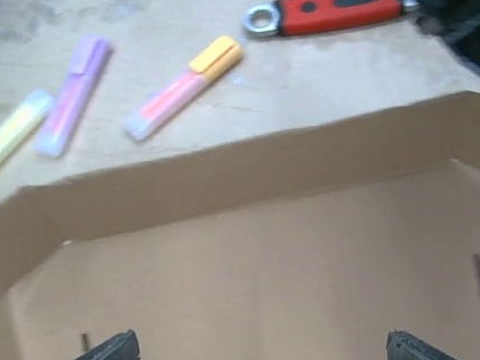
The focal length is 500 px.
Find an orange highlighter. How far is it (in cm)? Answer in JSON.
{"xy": [222, 55], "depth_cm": 41.3}
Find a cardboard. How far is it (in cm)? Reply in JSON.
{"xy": [477, 232], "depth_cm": 34.8}
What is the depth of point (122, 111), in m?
0.420
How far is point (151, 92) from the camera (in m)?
0.424
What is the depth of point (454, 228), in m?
0.351
